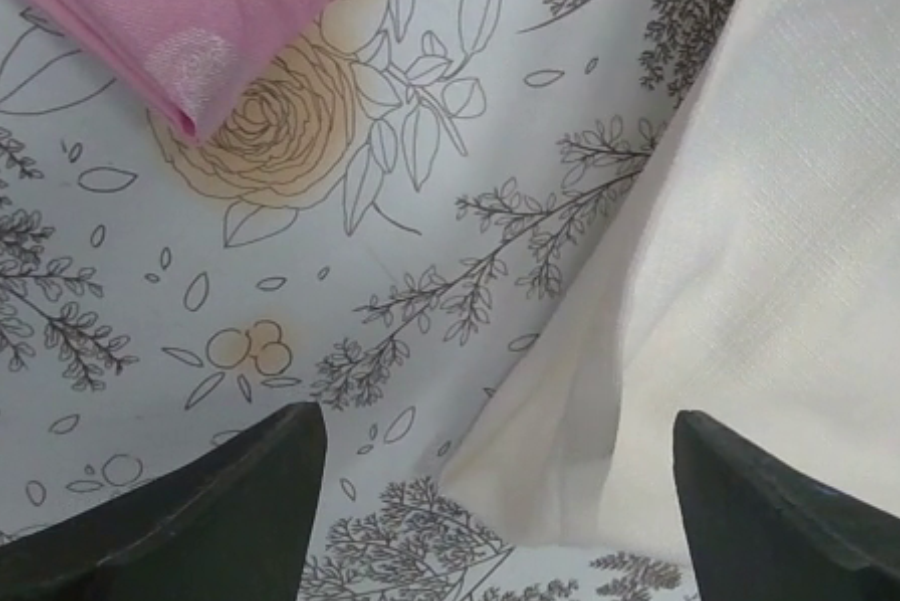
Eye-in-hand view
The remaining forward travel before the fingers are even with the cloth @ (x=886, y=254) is 0.059 meters.
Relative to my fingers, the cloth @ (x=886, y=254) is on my right.
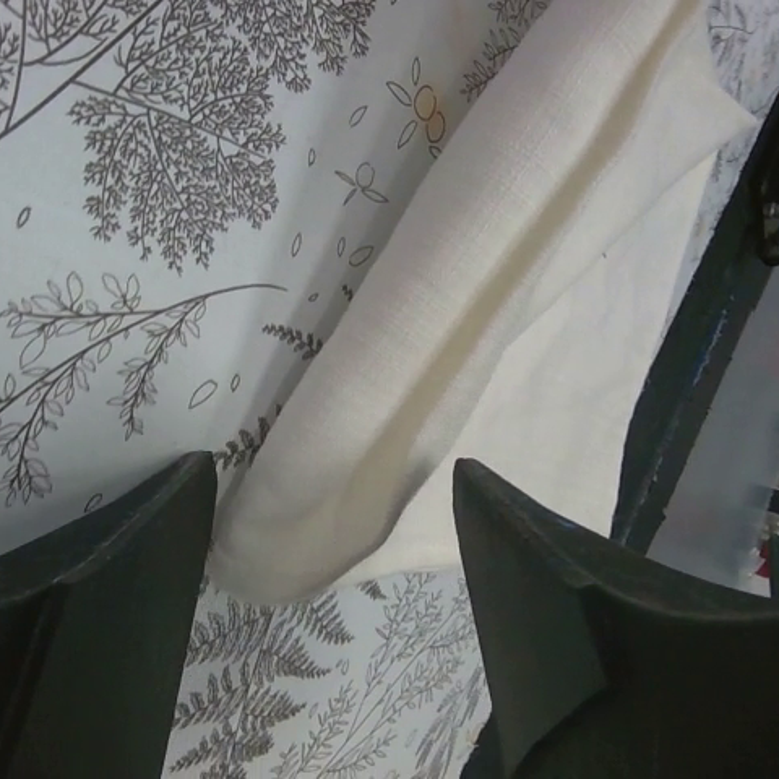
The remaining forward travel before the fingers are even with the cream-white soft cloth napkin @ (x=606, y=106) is 0.057 meters.
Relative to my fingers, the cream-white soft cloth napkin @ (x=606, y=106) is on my right.
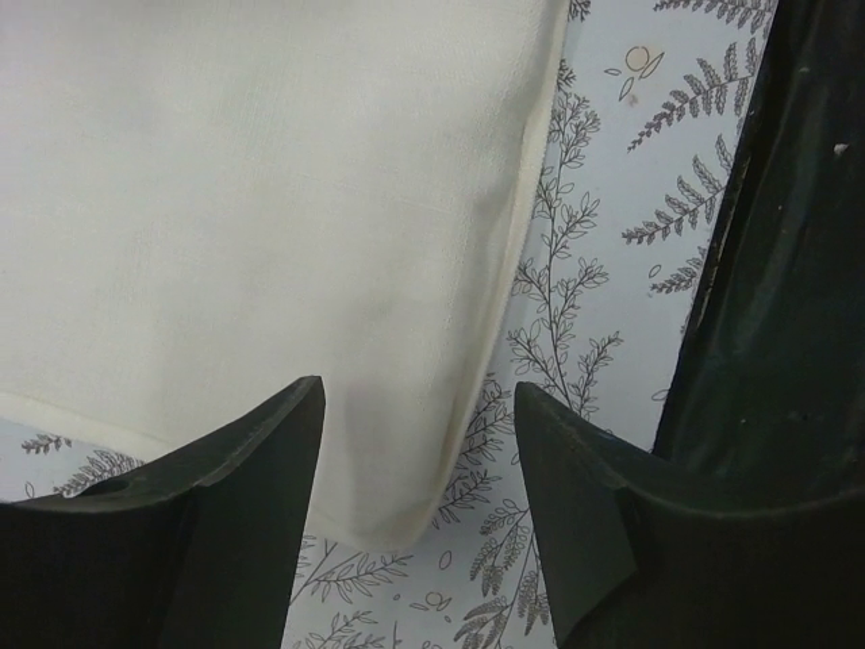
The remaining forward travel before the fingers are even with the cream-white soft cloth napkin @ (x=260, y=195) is 0.066 meters.
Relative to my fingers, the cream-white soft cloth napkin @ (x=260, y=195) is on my left.
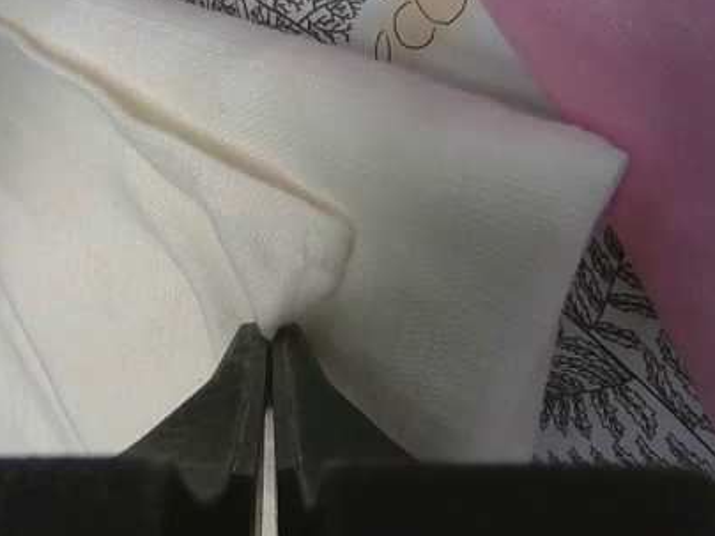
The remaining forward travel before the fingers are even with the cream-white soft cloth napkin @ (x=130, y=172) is 0.040 meters.
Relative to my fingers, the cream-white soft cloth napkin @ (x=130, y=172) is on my left.
